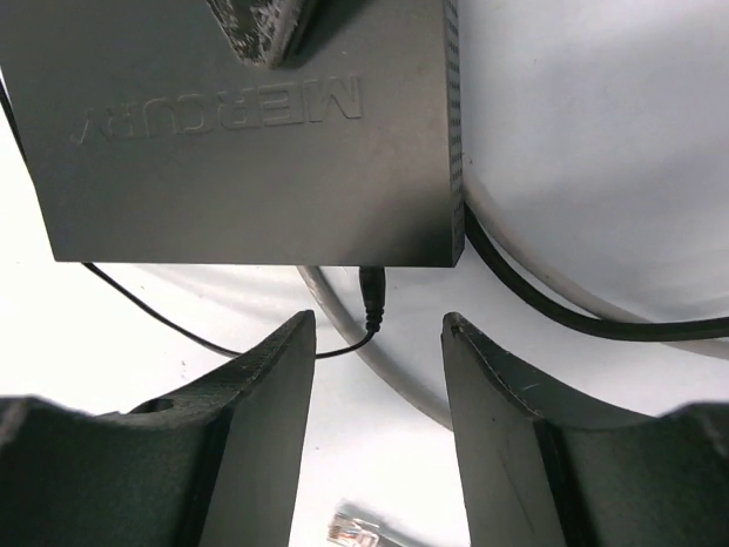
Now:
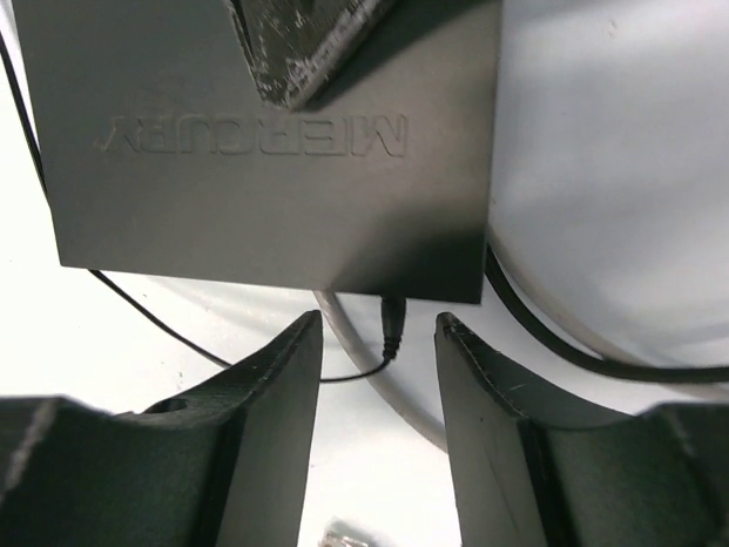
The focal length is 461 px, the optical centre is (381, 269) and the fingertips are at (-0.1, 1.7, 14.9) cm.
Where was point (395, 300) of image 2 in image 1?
[373, 270]
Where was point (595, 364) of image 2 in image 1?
[591, 325]
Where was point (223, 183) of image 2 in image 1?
[192, 164]
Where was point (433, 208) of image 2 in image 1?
[396, 169]
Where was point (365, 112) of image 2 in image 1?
[319, 76]
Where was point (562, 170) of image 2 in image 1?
[538, 122]
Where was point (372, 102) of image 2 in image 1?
[325, 66]
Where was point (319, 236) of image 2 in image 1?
[290, 210]
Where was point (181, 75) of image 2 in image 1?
[143, 60]
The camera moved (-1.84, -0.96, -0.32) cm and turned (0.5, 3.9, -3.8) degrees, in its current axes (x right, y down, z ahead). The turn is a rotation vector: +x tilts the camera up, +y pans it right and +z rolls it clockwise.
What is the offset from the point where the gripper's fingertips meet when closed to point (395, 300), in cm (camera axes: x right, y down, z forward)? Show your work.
In image 1: (373, 270)
Lens distortion: small
Without the rotation = (373, 270) rotated by (-0.5, -3.9, 3.8) degrees = (341, 272)
Parallax in x = 341 − 395 = -54 px
Pixels from centre = 341 − 381 = -40 px
Depth = (focal length × move right − pixels from centre × move ahead) / parallax = (461 × (-1.84) − (-40) × (-0.32)) / (-54) = (-848.24 − 12.8) / (-54) = -861.04 / (-54) = 15.9 cm
Right of the camera = (x − centre x) × depth / focal length = (395 − 381) × 15.9 / 461 = 0.5 cm
Down from the camera = (y − centre y) × depth / focal length = (300 − 269) × 15.9 / 461 = 1.1 cm
From the fingertips = (right, down, depth) − fingertips = (0.5, 1.1, 15.9) − (-0.1, 1.7, 14.9) = (0.6, -0.6, 1.0) cm
Between the fingers? maybe
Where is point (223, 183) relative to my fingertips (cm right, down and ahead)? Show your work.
In image 1: (192, 164)
Lens distortion: small
Without the rotation = (192, 164) rotated by (-0.5, -3.9, 3.8) degrees = (162, 151)
Parallax in x = 162 − 223 = -61 px
Pixels from centre = 162 − 381 = -219 px
Depth = (focal length × move right − pixels from centre × move ahead) / parallax = (461 × (-1.84) − (-219) × (-0.32)) / (-61) = (-848.24 − 70.08) / (-61) = -918.32 / (-61) = 15.1 cm
Right of the camera = (x − centre x) × depth / focal length = (223 − 381) × 15.1 / 461 = -5.2 cm
Down from the camera = (y − centre y) × depth / focal length = (183 − 269) × 15.1 / 461 = -2.8 cm
From the fingertips = (right, down, depth) − fingertips = (-5.2, -2.8, 15.1) − (-0.1, 1.7, 14.9) = (-5.1, -4.5, 0.2) cm
Between the fingers? no
